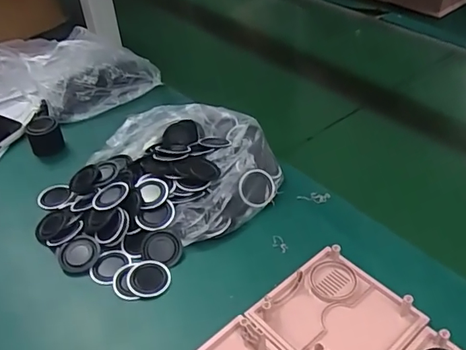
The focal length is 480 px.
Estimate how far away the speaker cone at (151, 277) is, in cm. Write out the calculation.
Edge pixels: (126, 279), (171, 279)
True span ≈ 4.2 cm
Span in the image = 171 - 126 = 45 px
Depth = focal length * true span / span in the image = 480 * 4.2 / 45 = 44.8 cm
